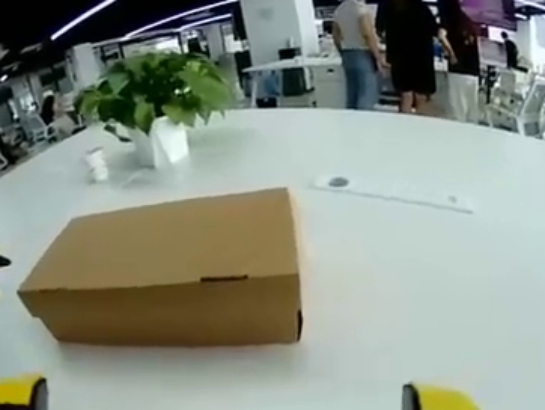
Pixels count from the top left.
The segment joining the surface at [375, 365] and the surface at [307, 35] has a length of five hundred eighty-five centimetres.
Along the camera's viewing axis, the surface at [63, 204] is sixty-seven centimetres out.
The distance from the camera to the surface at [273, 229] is thirty centimetres.
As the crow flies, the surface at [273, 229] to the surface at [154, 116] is forty-six centimetres.
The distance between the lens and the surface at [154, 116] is sixty-two centimetres.
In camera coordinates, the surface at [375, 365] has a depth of twenty-five centimetres.
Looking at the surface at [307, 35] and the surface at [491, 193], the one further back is the surface at [307, 35].
